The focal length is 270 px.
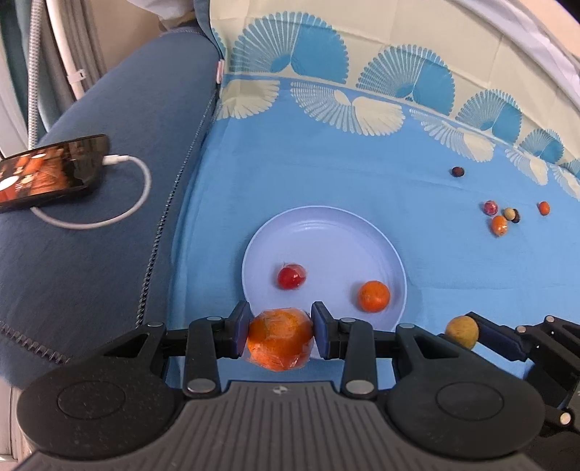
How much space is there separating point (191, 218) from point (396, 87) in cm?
55.8

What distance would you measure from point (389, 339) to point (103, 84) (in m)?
0.44

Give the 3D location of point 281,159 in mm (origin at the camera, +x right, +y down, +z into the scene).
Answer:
(0, -140, 441)

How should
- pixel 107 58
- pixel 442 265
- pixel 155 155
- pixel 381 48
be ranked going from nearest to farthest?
pixel 155 155 < pixel 442 265 < pixel 381 48 < pixel 107 58

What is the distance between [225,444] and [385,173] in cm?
47.7

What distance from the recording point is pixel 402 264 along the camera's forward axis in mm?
320

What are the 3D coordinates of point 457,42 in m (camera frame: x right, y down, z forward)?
(0.426, -0.483, 0.409)

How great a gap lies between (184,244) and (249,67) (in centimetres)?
42.9

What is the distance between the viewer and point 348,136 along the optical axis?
1.622 ft

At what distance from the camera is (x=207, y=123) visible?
46.1 centimetres

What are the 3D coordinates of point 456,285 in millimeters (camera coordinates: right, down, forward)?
(257, 63, 334)

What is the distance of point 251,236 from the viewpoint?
1.151ft

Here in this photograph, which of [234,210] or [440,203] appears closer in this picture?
[234,210]

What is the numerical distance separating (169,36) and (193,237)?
0.46 m

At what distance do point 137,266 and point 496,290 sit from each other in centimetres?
50.8

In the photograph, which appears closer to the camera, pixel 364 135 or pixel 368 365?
pixel 368 365

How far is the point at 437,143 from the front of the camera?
1.695 ft

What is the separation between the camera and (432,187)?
0.44 meters

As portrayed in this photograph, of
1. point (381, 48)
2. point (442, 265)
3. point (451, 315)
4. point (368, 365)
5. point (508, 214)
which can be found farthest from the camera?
point (381, 48)

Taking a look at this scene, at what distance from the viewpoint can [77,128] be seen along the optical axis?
21.9 centimetres

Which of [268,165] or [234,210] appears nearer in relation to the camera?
[234,210]

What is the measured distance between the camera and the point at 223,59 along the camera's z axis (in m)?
0.48

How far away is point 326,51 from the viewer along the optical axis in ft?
1.57
